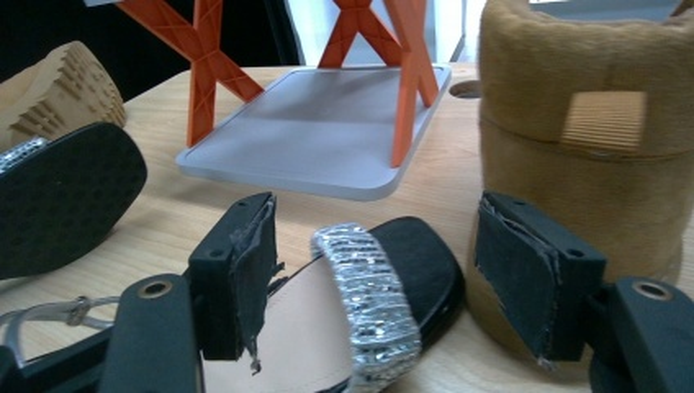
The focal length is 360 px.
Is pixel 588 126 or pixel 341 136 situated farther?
pixel 341 136

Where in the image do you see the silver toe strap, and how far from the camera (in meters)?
(369, 302), 0.153 meters

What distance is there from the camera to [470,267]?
0.18 metres

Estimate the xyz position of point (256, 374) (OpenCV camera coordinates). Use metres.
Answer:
(-0.041, 0.081, 0.162)

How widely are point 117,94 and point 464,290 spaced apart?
561 mm

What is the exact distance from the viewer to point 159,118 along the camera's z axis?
50.5 centimetres

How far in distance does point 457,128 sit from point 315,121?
0.489 ft

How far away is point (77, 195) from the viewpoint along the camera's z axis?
0.26 metres

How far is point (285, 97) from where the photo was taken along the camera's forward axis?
0.46 meters

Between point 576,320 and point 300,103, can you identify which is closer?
point 576,320

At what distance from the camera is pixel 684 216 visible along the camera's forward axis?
12.9 centimetres

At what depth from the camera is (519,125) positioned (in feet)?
0.43

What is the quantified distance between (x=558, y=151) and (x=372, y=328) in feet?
0.32

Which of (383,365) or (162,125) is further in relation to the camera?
(162,125)

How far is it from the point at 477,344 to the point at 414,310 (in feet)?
0.12

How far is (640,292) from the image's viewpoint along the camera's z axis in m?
0.06

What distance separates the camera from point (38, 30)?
100.2 cm

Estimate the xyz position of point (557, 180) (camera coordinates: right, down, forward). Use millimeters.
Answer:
(77, -5, 130)
